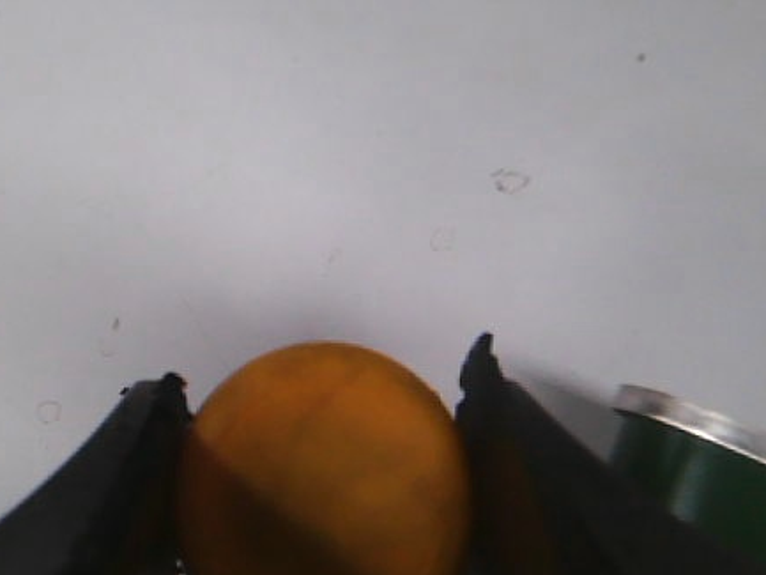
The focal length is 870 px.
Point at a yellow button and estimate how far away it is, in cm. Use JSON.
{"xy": [324, 501], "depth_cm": 10.8}
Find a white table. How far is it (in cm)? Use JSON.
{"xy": [283, 68], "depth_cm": 22.3}
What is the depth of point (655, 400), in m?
0.152
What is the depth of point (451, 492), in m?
0.112
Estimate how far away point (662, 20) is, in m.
0.230
